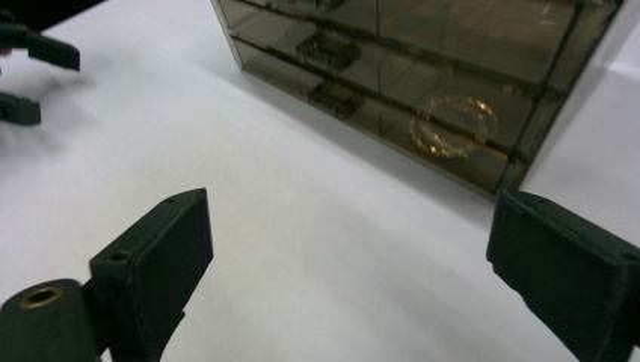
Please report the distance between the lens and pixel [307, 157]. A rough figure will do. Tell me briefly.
Approximately 21 cm.

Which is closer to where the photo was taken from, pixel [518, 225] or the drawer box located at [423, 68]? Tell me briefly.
I'd say pixel [518, 225].

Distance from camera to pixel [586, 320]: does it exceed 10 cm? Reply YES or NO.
NO

